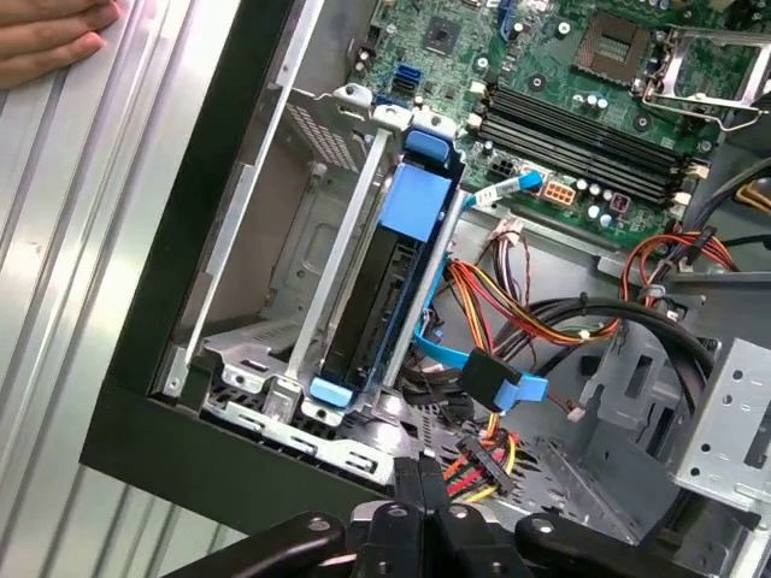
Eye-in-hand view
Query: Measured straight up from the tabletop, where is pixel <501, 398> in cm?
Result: 20.6 centimeters.
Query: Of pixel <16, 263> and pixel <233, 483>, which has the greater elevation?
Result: Pixel <233, 483>.
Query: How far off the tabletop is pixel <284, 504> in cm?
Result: 17.0 centimeters.
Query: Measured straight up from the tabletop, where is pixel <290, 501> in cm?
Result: 17.0 centimeters.
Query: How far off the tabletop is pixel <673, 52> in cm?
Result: 1.8 centimeters.
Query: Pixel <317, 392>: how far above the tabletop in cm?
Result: 16.1 centimeters.
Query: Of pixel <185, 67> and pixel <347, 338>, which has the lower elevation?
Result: Pixel <185, 67>.
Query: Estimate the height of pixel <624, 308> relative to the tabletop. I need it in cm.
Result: 6.8 centimeters.
